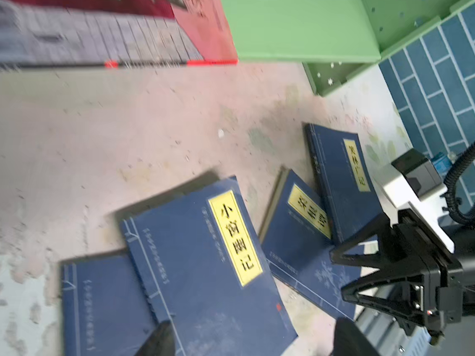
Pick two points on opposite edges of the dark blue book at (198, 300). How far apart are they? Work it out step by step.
True span ≈ 12.6 cm
Edges: (155, 317), (270, 273)
Span in the image = √((270 − 155)² + (317 − 273)²) = 123 px
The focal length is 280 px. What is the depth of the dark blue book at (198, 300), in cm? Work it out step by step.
Distance from the camera = focal length × true span / span in the image = 280 × 12.6 / 123 = 28.7 cm
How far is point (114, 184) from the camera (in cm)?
27.1
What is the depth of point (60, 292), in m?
0.226
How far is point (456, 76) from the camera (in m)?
0.664
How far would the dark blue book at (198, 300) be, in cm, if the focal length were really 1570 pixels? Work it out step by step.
Distance from the camera = focal length × true span / span in the image = 1570 × 12.6 / 123 = 160.8 cm
